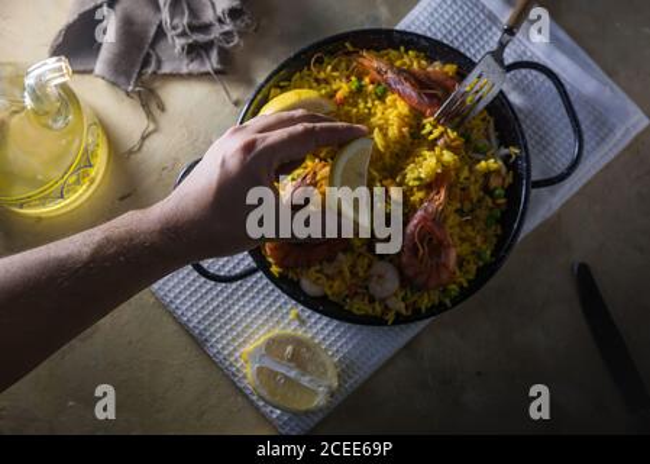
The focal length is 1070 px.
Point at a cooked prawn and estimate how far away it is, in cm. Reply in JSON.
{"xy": [429, 244], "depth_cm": 72.6}
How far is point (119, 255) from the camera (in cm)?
61.5
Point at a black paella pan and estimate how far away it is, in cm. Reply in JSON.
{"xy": [505, 137], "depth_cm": 75.1}
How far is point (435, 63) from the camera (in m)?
0.75
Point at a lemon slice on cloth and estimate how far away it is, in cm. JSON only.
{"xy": [290, 371], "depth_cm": 76.5}
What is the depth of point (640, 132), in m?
0.80
